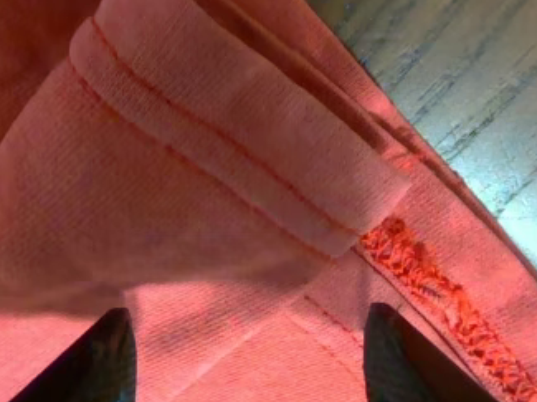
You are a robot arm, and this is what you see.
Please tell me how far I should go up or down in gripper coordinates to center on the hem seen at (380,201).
up 2.7cm

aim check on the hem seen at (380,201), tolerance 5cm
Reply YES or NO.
YES

